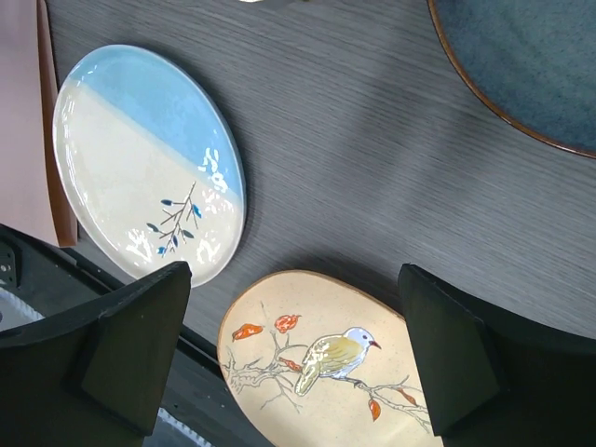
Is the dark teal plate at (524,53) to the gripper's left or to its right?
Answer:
Right.
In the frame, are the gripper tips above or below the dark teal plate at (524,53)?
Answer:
Below.
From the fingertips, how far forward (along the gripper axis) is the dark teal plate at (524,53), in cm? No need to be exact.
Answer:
10 cm.
